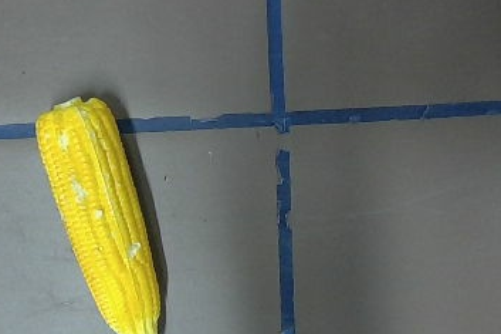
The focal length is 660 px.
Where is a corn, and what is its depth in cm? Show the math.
Location: (81, 149)
Opposite edges: (71, 243), (143, 221)
Size in the image = √((143 − 71)² + (243 − 221)²) = 75 px
True size ≈ 4.8 cm
Depth = focal length × true size / size in the image = 660 × 4.8 / 75 = 42.2 cm
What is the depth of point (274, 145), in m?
0.46
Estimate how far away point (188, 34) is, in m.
0.45
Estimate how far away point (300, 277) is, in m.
0.48
